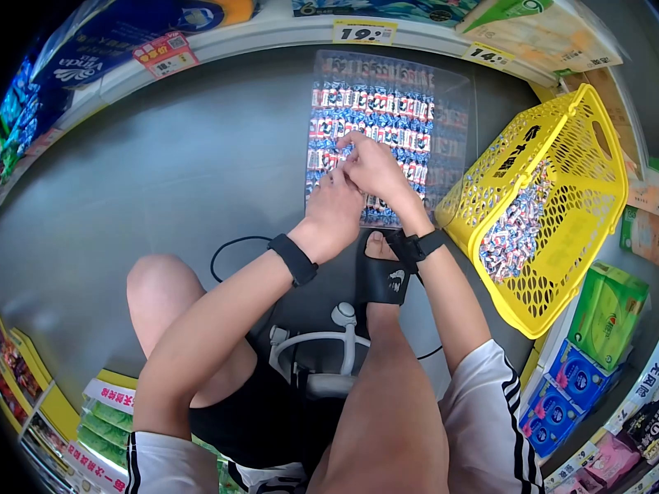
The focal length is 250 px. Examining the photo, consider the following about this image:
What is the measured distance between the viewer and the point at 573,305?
0.454m

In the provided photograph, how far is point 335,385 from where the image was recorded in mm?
423

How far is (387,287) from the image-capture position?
490mm

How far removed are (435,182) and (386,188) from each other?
8.69 inches

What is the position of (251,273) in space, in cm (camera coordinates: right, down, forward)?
(-8.1, 2.7, 25.4)

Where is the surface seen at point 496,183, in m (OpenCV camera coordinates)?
(0.265, -0.107, 0.335)

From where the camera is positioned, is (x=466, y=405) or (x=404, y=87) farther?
(x=404, y=87)

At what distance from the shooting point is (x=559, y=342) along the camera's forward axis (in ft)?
1.634

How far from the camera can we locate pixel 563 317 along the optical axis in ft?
1.575

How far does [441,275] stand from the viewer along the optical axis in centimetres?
29.7

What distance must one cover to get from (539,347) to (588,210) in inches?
21.39

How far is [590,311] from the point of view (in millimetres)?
402

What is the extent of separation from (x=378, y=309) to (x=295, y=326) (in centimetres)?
21.0

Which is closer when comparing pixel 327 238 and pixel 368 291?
pixel 327 238

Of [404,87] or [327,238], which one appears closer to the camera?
[327,238]

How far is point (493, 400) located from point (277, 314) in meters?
0.487

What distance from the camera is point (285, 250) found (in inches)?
10.74

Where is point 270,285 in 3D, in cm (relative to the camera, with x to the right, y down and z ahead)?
(-6.0, 3.9, 25.0)

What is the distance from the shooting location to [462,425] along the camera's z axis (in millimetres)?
220

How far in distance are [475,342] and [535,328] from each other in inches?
8.66

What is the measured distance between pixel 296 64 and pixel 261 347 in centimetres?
65.1
